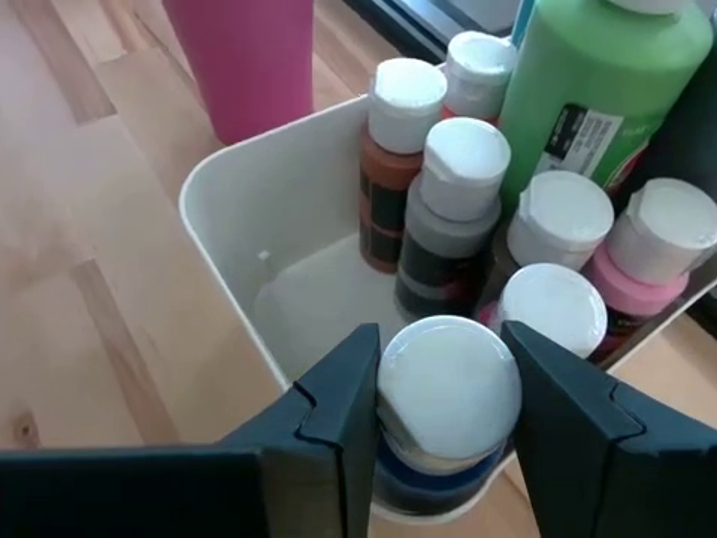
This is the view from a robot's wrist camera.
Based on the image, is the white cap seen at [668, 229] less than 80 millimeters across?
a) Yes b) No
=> a
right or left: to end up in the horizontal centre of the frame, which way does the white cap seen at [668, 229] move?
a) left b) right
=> a
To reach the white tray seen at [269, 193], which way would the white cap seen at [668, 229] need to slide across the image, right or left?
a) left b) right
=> a
